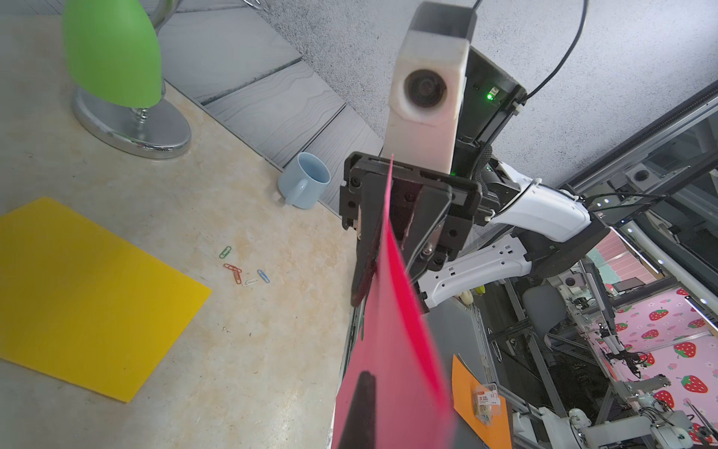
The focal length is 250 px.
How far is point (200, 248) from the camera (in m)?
0.388
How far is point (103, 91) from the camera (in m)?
0.279
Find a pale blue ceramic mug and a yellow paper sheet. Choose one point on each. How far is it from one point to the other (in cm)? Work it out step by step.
Pale blue ceramic mug: pixel (304, 182), depth ≈ 54.3 cm
Yellow paper sheet: pixel (85, 296), depth ≈ 27.6 cm
Difference across the image ≈ 24.6 cm
Depth difference = 54.3 - 27.6 = 26.7 cm
Distance = sqrt(difference across the image^2 + depth difference^2) = sqrt(24.6^2 + 26.7^2) = 36.3 cm
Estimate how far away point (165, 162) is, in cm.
42.5
